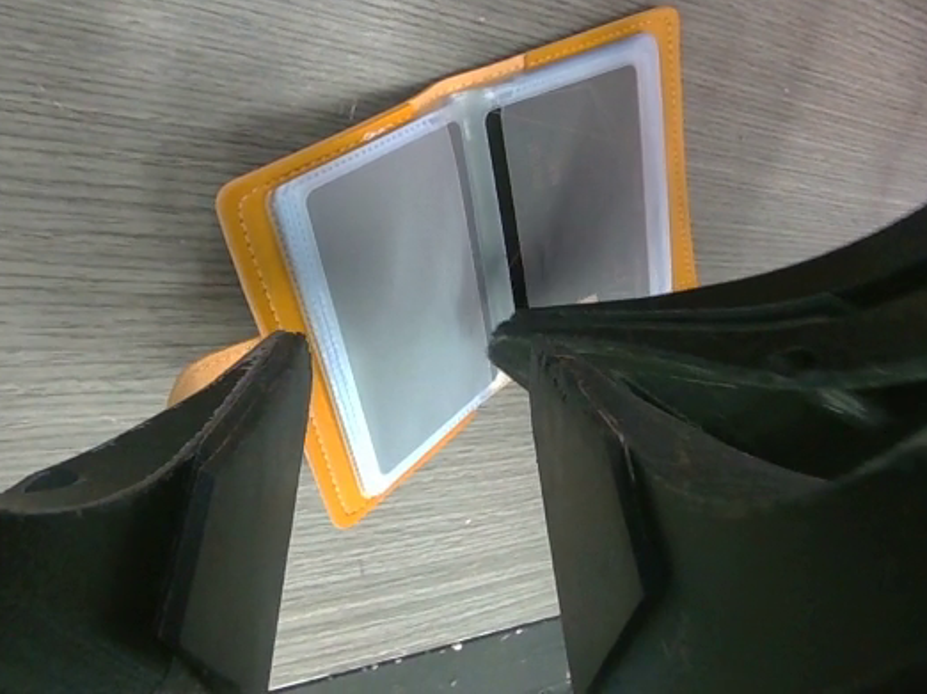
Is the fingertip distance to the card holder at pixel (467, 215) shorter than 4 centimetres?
No
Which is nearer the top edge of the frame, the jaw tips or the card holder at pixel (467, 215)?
The card holder at pixel (467, 215)
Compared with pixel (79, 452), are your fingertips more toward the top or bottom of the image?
Top
